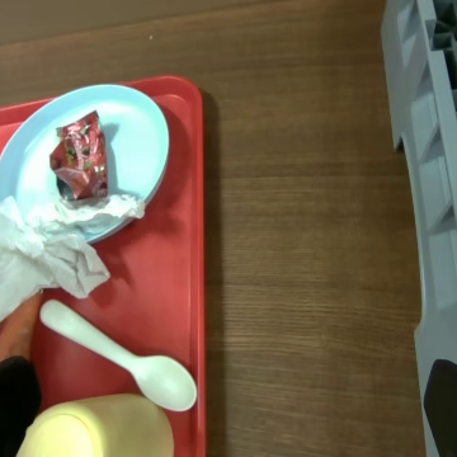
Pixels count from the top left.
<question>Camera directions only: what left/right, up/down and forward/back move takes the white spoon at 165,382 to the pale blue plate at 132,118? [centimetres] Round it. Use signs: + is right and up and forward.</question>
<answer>(-5, +22, +12)</answer>
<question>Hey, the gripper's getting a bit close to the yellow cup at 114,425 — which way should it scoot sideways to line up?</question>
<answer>left</answer>
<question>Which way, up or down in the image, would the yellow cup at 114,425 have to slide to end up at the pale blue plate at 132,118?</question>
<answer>up</answer>
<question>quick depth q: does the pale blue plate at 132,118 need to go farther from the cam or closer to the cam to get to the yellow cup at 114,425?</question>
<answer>closer</answer>
